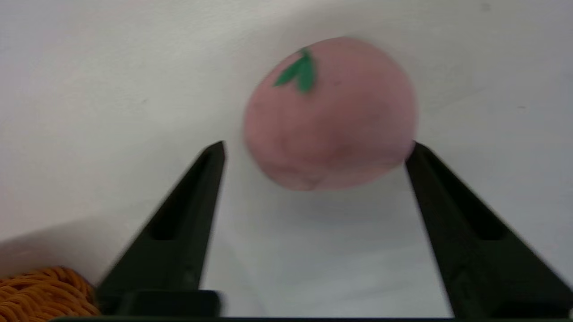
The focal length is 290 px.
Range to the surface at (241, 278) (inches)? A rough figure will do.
9 in
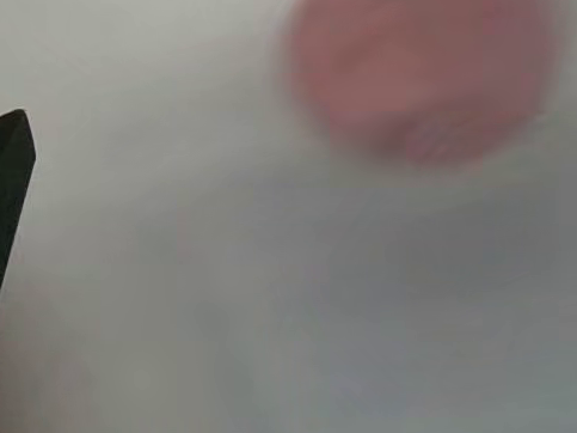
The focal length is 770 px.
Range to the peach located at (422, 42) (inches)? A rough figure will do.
10 in
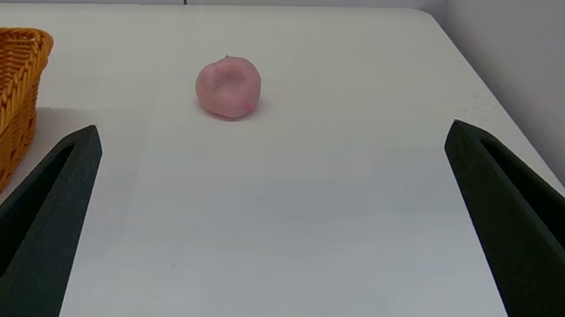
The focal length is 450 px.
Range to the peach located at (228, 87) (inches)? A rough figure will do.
18 in
